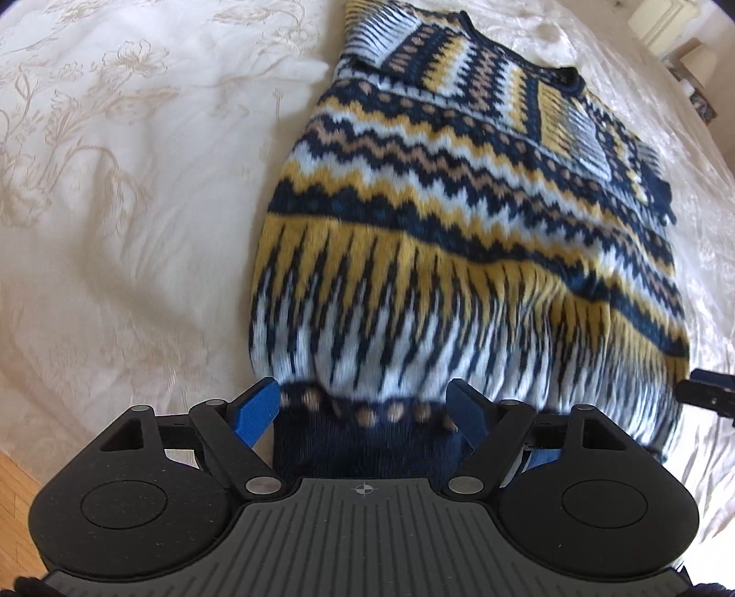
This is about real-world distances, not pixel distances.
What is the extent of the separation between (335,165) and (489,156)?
123mm

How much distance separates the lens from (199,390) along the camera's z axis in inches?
6.52

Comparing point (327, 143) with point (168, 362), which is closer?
point (168, 362)

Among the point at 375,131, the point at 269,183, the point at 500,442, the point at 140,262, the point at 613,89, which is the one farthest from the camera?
the point at 613,89

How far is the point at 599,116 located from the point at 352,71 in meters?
0.348

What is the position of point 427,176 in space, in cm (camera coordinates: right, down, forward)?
(4.0, -8.0, 19.7)

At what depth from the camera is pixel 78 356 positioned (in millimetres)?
141

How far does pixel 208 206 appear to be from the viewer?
16.0 centimetres

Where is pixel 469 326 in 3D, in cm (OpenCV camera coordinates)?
(5.4, 1.0, 16.7)

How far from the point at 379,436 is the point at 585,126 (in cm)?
38.6

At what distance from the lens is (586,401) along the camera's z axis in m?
0.186

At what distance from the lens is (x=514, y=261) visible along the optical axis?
19.5 cm

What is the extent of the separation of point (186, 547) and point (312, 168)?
17.9 centimetres

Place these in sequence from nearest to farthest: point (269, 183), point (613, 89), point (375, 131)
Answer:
point (269, 183), point (375, 131), point (613, 89)

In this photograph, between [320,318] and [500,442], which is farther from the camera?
[320,318]

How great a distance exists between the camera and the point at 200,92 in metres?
0.192

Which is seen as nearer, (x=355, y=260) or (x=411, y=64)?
(x=355, y=260)

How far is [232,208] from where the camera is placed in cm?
16.4

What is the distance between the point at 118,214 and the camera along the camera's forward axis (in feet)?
0.494

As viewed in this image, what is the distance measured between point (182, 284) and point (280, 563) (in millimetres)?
149

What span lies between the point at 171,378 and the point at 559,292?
24.5cm

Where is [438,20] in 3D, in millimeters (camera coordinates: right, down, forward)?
(90, -341, 294)

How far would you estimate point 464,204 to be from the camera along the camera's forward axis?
0.667 feet
